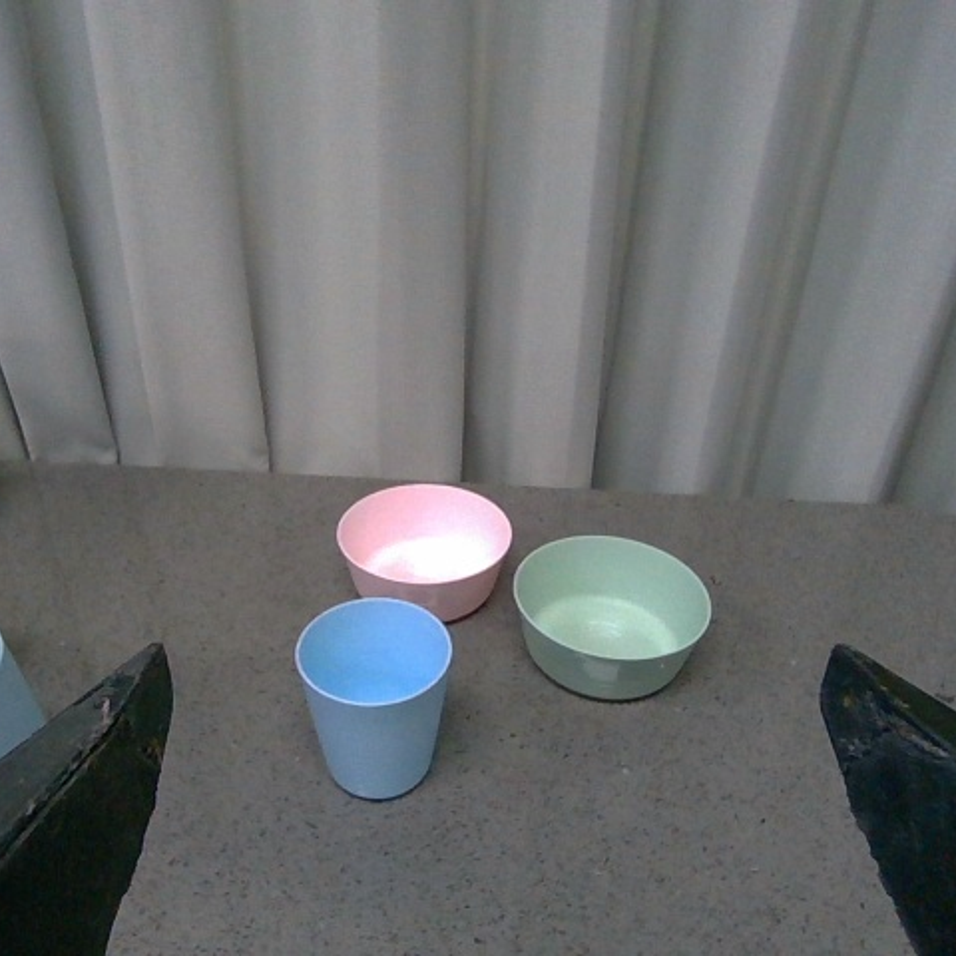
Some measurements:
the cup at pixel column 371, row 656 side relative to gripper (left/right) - left
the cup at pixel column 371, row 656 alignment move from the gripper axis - left 33 millimeters, down 228 millimeters
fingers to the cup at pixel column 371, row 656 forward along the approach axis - 254 millimeters
